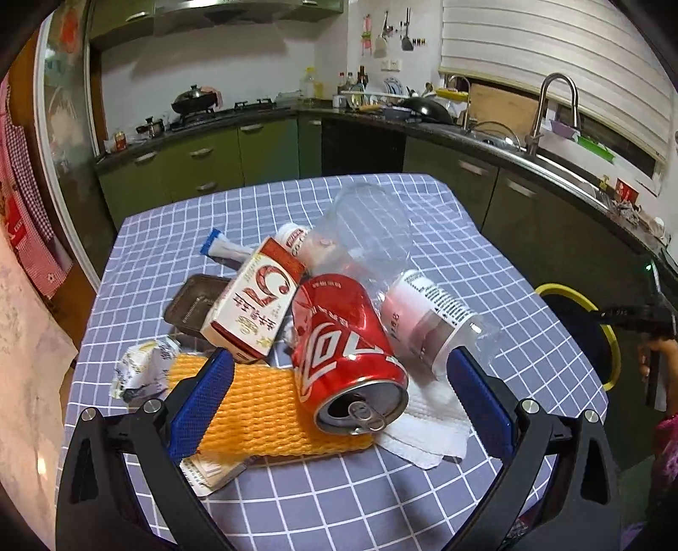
1. Locate the table and estimate the distance from the camera (mm).
(296, 499), 128 mm
2. Now determine: the point at (226, 96) or the point at (393, 327), which is farther from the camera?
point at (226, 96)
3. I want to know how far the crumpled wrapper at (143, 368) is from the camera. Measure in mm. Number only.
158
4. The point at (404, 74) is how far from the camera? Measure in mm. Number only.
1227
5. How far back from the lens is the red soda can? Measure in mm. Number only.
131
6. Estimate how far from the lens the red-and-white carton is. Measure in mm. Number only.
206
